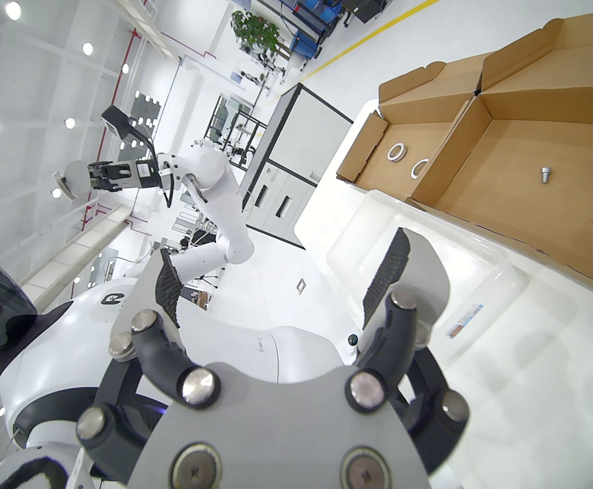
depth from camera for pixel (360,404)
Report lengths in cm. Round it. About 5 cm.
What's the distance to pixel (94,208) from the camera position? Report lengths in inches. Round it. I'd say 222 in.
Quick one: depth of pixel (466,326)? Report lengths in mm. It's about 282 mm away.
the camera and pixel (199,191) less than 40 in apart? yes
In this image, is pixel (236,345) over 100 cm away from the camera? no
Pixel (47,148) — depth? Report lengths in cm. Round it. That's 383 cm.
